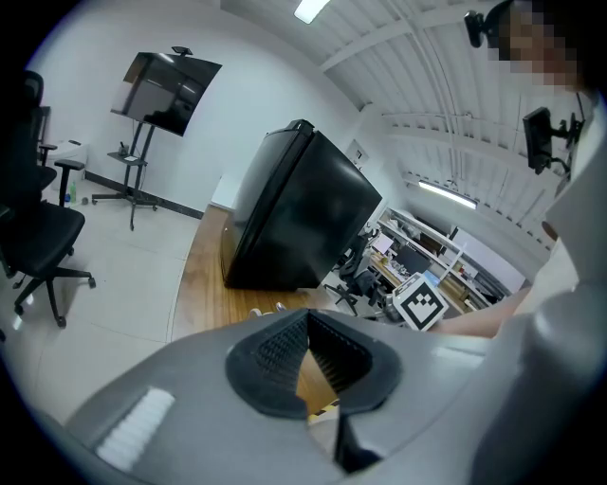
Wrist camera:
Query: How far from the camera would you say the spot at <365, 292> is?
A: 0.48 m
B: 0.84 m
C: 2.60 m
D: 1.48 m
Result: D: 1.48 m
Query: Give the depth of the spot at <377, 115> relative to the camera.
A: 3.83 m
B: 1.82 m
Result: B: 1.82 m
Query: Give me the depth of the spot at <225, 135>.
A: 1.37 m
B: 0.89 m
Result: A: 1.37 m
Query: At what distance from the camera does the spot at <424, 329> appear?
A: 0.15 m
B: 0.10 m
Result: A: 0.15 m
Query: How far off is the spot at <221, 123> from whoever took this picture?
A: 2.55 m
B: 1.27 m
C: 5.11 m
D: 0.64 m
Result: B: 1.27 m
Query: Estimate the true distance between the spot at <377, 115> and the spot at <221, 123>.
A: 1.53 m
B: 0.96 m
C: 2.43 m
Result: C: 2.43 m
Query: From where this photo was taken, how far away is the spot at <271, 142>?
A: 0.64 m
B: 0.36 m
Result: B: 0.36 m
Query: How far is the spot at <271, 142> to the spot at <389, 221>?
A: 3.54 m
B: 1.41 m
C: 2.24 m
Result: A: 3.54 m
